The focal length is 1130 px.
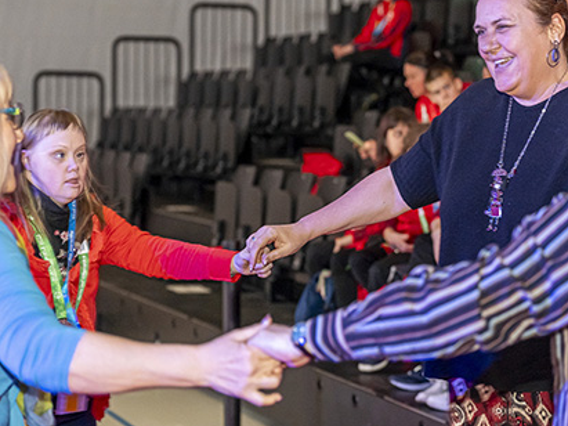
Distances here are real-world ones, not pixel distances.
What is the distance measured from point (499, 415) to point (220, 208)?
4910 millimetres

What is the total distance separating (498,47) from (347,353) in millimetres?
956

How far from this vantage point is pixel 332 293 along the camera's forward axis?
5.40 m

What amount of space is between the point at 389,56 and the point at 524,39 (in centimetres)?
597

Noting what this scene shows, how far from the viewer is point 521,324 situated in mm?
1671

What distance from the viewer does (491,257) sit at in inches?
66.5

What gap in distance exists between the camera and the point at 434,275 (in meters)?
1.74

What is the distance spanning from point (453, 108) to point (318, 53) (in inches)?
306

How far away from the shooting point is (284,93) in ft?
30.7

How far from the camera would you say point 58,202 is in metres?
2.86

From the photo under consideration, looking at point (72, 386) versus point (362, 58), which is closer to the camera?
point (72, 386)

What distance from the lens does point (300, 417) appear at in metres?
5.29

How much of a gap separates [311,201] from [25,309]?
4.26 metres

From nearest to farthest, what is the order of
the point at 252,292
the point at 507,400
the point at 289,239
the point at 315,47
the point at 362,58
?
the point at 507,400 → the point at 289,239 → the point at 252,292 → the point at 362,58 → the point at 315,47

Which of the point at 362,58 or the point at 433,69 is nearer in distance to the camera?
the point at 433,69

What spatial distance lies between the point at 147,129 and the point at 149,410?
4955 millimetres

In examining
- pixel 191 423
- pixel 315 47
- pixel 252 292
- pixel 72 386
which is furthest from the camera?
pixel 315 47

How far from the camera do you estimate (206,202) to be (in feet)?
30.4

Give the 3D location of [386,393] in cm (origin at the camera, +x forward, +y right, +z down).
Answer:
(458, 41, 73)

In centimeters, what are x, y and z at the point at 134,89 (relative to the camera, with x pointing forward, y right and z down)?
(1233, -164, -136)

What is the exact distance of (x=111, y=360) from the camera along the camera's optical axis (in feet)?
5.75

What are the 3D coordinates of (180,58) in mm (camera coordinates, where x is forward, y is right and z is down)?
(11984, -1107, -1646)

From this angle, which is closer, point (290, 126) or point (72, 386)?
point (72, 386)
